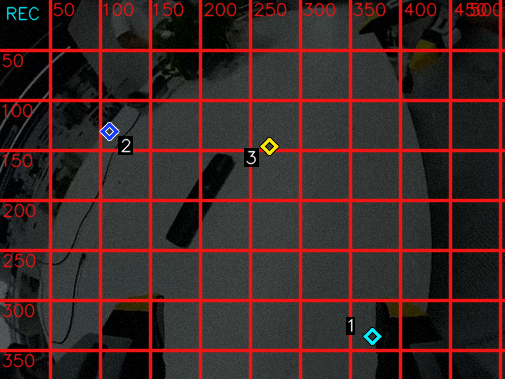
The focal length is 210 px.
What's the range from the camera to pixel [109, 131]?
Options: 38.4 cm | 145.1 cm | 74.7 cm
74.7 cm

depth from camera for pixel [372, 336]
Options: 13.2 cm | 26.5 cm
13.2 cm

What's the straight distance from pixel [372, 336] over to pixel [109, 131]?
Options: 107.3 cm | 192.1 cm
107.3 cm

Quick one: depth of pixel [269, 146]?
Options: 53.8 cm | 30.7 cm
30.7 cm

